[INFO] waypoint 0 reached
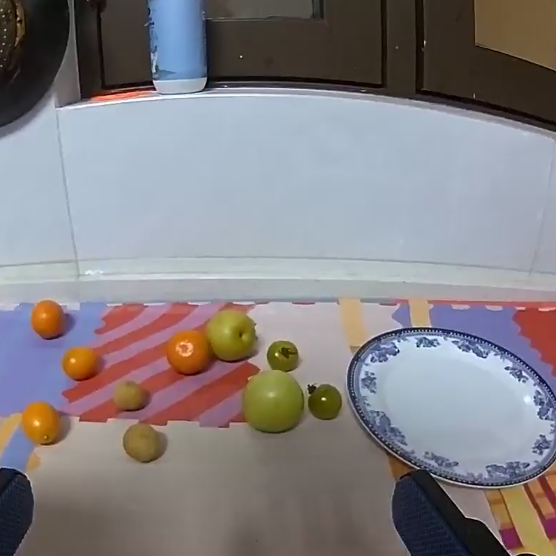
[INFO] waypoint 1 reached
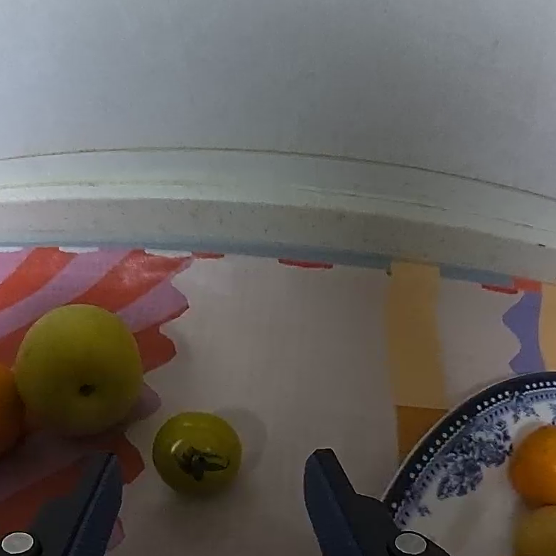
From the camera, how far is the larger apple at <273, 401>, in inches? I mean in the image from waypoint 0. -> Its depth is about 12.9 inches.
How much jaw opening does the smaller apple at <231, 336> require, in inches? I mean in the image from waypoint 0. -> Just about 1.8 inches.
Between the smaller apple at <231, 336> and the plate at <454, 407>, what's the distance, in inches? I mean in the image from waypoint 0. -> Just about 8.6 inches.
